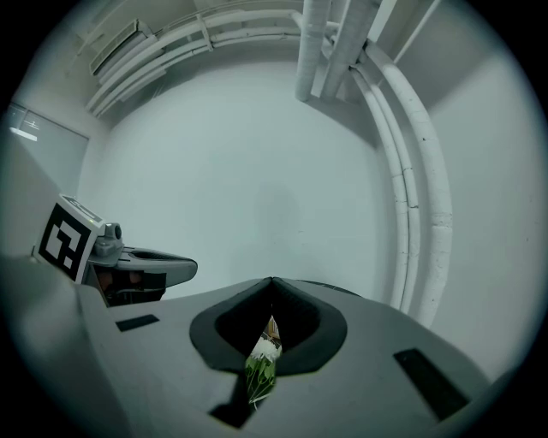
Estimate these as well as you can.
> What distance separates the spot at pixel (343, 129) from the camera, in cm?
73.2 cm.
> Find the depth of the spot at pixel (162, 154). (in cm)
77.6 cm, roughly.
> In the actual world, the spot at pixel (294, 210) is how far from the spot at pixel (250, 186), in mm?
They're about 299 mm apart.
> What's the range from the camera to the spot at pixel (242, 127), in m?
About 0.760 m.
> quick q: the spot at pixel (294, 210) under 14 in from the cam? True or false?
False.
